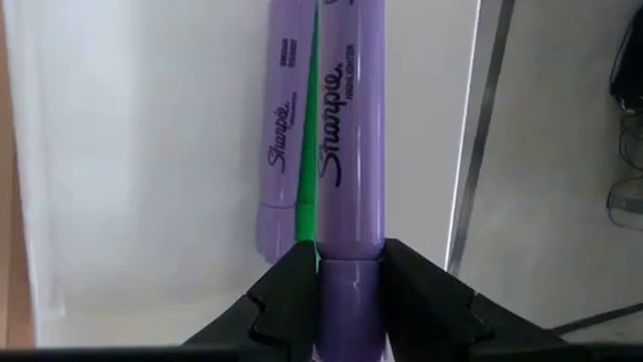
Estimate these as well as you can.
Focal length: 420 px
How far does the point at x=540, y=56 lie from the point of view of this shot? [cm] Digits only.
168.0

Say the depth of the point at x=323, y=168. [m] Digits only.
0.099

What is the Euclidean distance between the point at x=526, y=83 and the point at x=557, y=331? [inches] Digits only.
53.3

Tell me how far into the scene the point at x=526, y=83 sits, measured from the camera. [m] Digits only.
1.662

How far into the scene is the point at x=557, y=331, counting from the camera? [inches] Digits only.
86.9

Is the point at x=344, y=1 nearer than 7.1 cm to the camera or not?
no

